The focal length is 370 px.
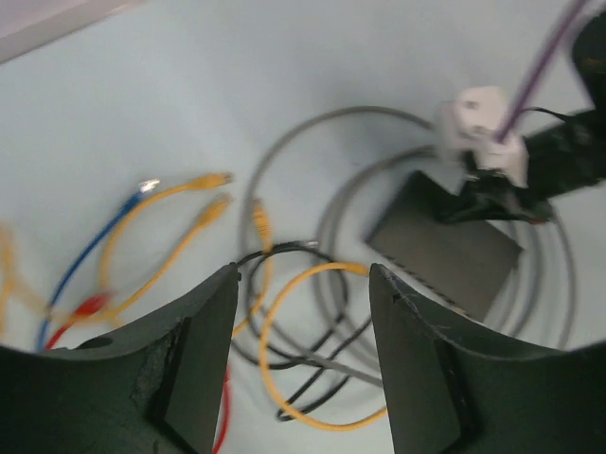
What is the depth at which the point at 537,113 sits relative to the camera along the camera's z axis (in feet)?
1.53

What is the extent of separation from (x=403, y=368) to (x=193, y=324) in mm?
55

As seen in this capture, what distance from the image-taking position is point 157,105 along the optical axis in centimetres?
38.9

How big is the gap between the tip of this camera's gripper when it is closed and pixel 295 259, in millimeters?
252

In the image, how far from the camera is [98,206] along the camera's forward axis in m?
0.37

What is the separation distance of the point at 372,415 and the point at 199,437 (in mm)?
342

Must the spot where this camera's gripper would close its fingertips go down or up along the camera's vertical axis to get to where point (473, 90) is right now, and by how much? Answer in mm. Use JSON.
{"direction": "up", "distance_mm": 115}

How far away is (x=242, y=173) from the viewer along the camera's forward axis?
39.9 centimetres

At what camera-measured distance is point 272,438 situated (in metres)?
0.38

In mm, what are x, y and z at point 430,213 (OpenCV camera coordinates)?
(137, -18, 408)

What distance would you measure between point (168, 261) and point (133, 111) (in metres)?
0.16

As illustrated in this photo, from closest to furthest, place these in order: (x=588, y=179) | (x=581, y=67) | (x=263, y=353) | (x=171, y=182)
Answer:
(x=581, y=67)
(x=588, y=179)
(x=263, y=353)
(x=171, y=182)

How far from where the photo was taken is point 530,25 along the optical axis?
1.557 ft

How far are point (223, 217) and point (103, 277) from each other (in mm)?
133

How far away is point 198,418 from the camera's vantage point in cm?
9.6

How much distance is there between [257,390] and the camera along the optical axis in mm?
383

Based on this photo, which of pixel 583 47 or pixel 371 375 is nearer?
pixel 583 47

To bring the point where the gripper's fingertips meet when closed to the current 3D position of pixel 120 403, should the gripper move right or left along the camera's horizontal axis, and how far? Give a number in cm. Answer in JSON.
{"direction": "left", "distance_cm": 2.8}

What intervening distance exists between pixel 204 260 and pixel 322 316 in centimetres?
13.9

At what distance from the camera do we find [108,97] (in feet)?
1.25

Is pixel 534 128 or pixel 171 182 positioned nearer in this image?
pixel 171 182

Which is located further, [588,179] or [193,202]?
[193,202]

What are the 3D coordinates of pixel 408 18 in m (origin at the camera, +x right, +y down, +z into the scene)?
(0.125, -0.258, 0.447)

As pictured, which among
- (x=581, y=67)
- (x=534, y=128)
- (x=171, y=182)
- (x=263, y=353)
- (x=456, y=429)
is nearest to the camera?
(x=456, y=429)

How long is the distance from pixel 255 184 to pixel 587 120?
29.4cm

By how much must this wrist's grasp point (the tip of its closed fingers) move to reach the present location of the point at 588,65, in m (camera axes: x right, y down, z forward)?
(0.171, -0.116, 0.070)

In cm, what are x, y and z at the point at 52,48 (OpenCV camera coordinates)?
(-26.0, -18.6, 37.5)
